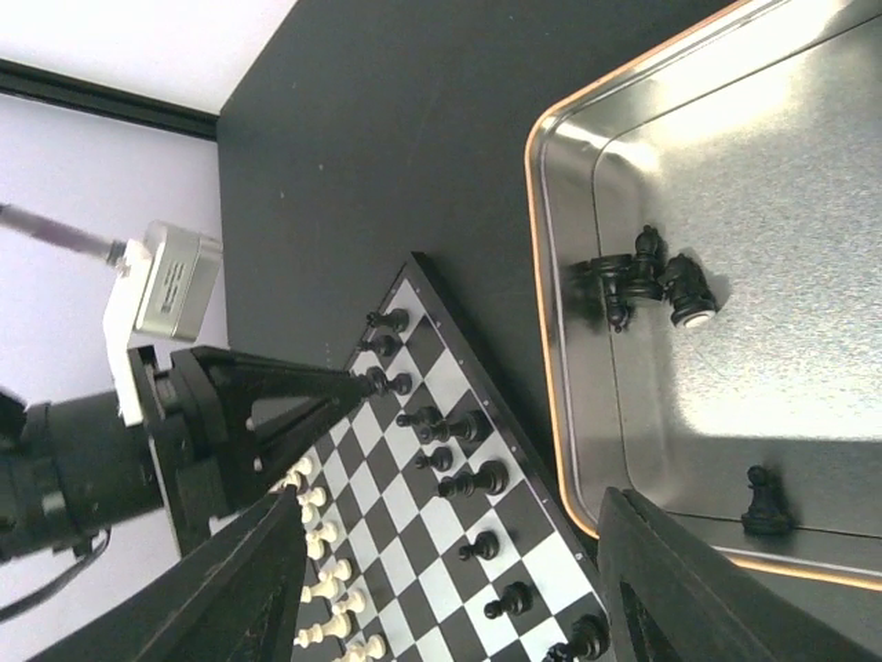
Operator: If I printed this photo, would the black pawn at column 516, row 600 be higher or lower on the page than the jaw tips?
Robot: Lower.
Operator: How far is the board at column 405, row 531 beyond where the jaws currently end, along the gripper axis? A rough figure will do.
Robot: 0.20 m.
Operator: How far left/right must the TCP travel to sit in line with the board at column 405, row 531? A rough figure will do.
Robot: Left 0.03 m.
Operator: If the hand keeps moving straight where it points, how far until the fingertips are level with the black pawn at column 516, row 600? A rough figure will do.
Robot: 0.13 m.
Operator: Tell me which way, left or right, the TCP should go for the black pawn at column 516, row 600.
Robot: Right.
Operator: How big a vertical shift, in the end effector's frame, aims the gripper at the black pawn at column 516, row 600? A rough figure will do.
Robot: Down 0.18 m.
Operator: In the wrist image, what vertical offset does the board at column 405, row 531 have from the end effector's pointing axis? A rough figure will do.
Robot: Down 0.22 m.
